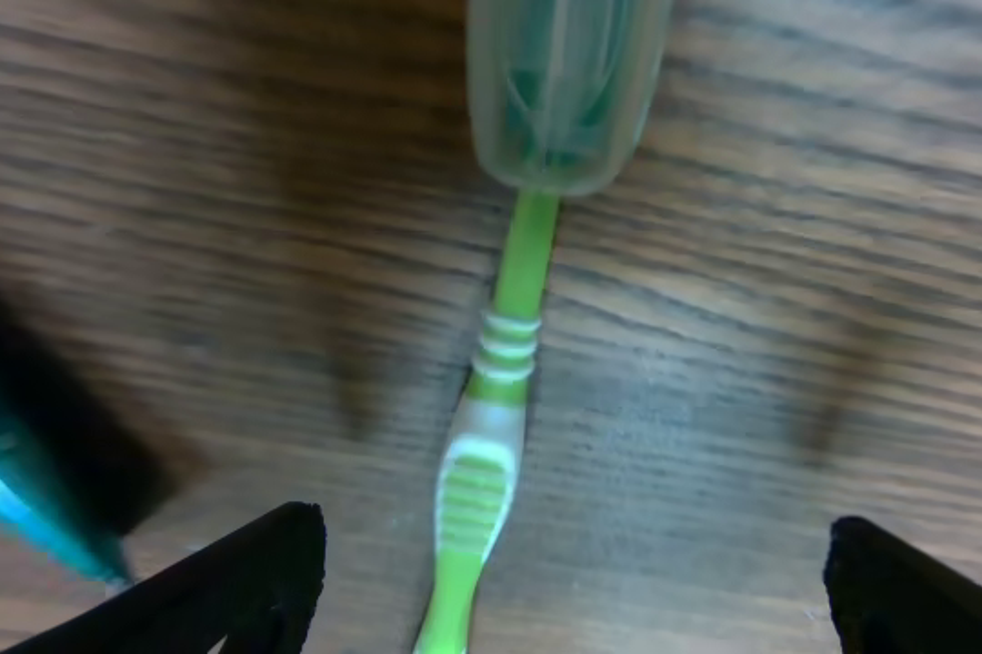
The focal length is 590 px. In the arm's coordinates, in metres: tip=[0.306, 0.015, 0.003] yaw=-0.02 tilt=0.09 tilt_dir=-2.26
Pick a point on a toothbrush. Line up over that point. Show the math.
Toothbrush: pixel (490, 453)
Spot straight below the gripper: (572, 476)
Error right in the picture ≈ -0.012 m
Error up in the picture ≈ 0.015 m
Picture right, in the arm's axes = (cos(yaw), sin(yaw)) = (cos(-0.02), sin(-0.02)) = (1.000, -0.020)
Picture up, in the arm's axes = (-sin(yaw), cos(yaw)) = (0.020, 1.000)
Move = error right × picture right + error up × picture up = -0.012 × (1.000, -0.020) + 0.015 × (0.020, 1.000) = (-0.012, 0.015) m
Goal = tip + move = (0.306, 0.015) + (-0.012, 0.015) = (0.294, 0.030) m
Distance to move = √((-0.012)² + 0.015²) = 0.019 m
Lined up already (within 0.02 m)? 0.019 < 0.02, so yes
